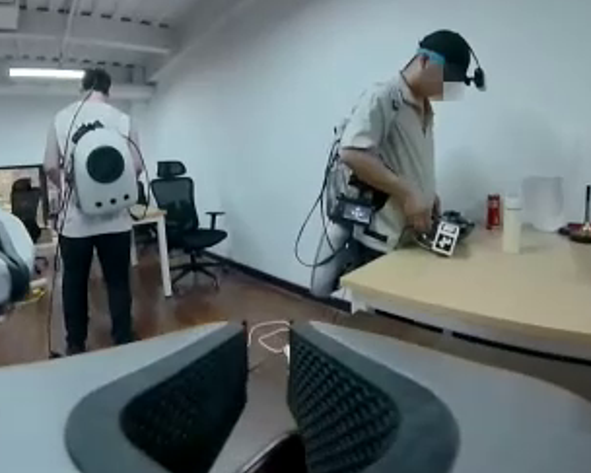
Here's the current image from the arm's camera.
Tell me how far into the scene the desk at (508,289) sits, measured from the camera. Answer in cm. 67.1cm.
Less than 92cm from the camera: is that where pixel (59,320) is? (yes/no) No.
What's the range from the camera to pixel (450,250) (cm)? 92.8cm.
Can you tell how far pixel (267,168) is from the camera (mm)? 2438mm.
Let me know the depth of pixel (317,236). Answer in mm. 2222mm.
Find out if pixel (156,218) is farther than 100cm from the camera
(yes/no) Yes.
